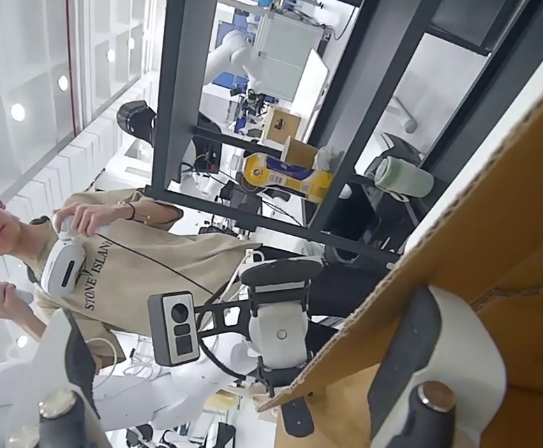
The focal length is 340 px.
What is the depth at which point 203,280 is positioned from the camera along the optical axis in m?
0.87

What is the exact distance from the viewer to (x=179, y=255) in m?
0.90

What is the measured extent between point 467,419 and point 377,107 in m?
0.58

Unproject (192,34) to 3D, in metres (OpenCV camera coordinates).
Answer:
(-0.136, -0.311, 0.598)

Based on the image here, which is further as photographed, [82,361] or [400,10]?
[400,10]

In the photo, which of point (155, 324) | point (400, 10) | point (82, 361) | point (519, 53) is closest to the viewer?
point (82, 361)

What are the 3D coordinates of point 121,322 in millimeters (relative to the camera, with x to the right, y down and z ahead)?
(-395, 264, 826)

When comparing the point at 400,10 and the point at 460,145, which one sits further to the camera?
the point at 460,145

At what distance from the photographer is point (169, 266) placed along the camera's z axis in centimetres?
87.7

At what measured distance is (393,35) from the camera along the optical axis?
23.59 inches

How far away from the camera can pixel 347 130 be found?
0.67 metres

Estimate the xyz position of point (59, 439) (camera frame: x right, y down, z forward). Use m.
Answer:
(-0.045, 0.045, 0.062)

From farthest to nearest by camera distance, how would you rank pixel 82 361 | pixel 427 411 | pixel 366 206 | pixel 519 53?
1. pixel 366 206
2. pixel 519 53
3. pixel 82 361
4. pixel 427 411

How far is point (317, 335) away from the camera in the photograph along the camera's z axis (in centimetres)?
31.2

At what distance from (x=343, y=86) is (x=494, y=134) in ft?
1.51

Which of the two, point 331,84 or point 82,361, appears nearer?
point 82,361

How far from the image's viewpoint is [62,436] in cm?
6.2

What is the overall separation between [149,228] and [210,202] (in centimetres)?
32.5

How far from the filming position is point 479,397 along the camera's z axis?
0.07 meters

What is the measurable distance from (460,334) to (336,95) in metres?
0.86

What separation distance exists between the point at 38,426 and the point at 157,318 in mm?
224

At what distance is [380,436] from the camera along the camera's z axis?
0.07m
